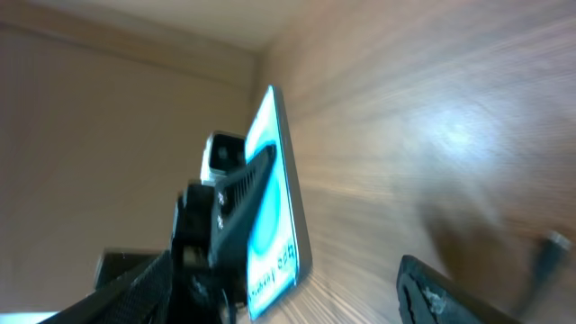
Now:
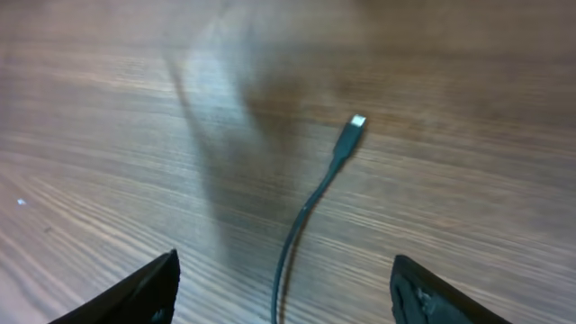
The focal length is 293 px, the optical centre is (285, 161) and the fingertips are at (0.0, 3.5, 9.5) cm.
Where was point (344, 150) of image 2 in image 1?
[544, 269]
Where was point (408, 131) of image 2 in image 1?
out of view
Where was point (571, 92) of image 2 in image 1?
out of view
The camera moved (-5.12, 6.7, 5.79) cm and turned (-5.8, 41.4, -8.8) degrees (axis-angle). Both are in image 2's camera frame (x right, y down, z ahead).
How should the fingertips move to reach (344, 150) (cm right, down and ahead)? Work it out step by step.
In image 1: (544, 269)
Lens distortion: small
Corrected for the turn = (544, 269) rotated by (5.8, -41.4, 8.8) degrees = (272, 228)
Disparity in y = 228 - 150 = 78 px
Pixels from centre = 228 - 161 = 67 px
Depth = (focal length * move down - pixels from centre * move ahead) / disparity = (293 * 6.7 - 67 * 5.79) / 78 = (1963.1 - 387.93) / 78 = 1575.17 / 78 = 20.2 cm
Right of the camera = (x - centre x) * depth / focal length = (344 - 285) * 20.2 / 293 = 4.1 cm
Down from the camera = (y - centre y) * depth / focal length = (150 - 161) * 20.2 / 293 = -0.8 cm
From the fingertips = (right, down, depth) - fingertips = (4.1, -0.8, 20.2) - (0.0, 3.5, 9.5) = (4.1, -4.3, 10.7) cm
Would closing now pinch that exact spot? no
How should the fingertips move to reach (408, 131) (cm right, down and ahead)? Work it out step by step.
In image 1: out of view, so can't triangulate
Depth ≈ 18.8 cm
Right of the camera = (x - centre x) * depth / focal length = (408 - 285) * 18.8 / 293 = 7.9 cm
Down from the camera = (y - centre y) * depth / focal length = (131 - 161) * 18.8 / 293 = -1.9 cm
From the fingertips = (right, down, depth) - fingertips = (7.9, -1.9, 18.8) - (0.0, 3.5, 9.5) = (7.9, -5.4, 9.3) cm
Would closing now pinch that exact spot? no
